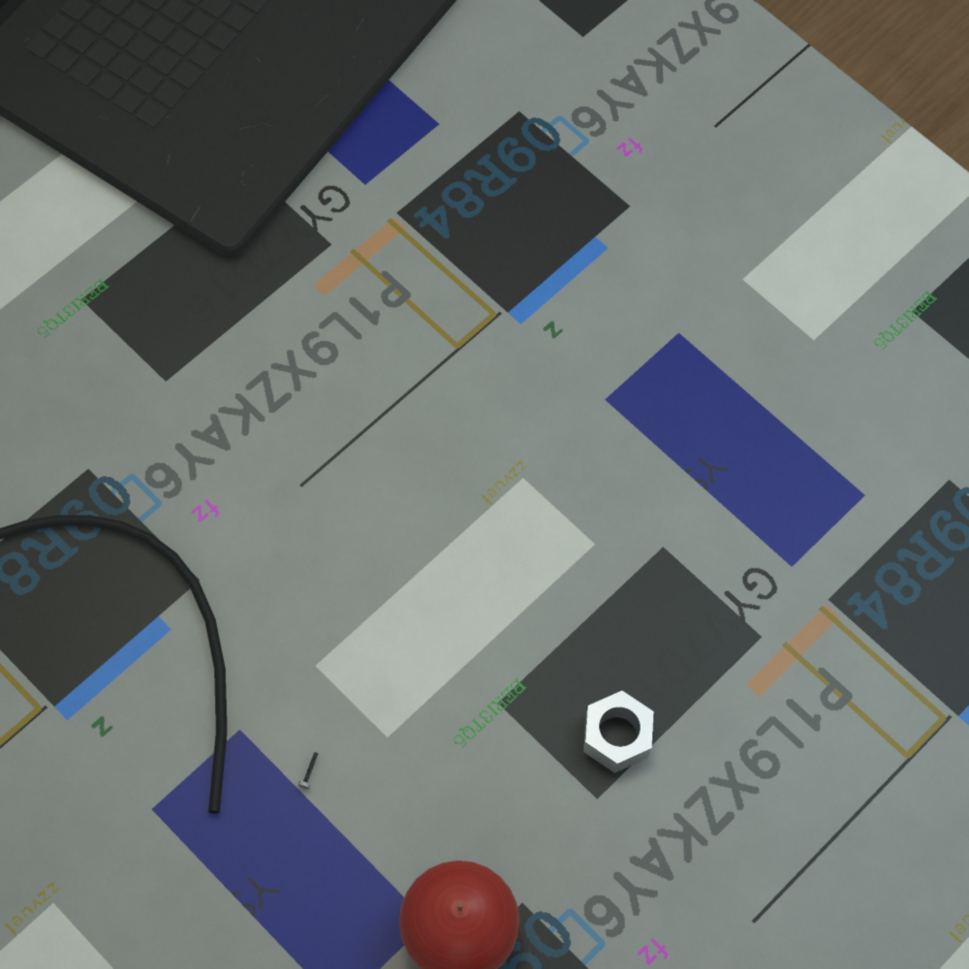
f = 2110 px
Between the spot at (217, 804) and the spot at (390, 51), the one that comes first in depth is the spot at (217, 804).
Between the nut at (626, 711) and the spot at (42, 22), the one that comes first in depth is the nut at (626, 711).
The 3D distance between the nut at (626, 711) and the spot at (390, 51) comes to 0.49 m.
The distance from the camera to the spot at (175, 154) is 1.40 m.
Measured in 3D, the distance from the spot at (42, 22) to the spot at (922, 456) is 0.66 m.
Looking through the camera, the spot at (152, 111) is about 1.41 m away.
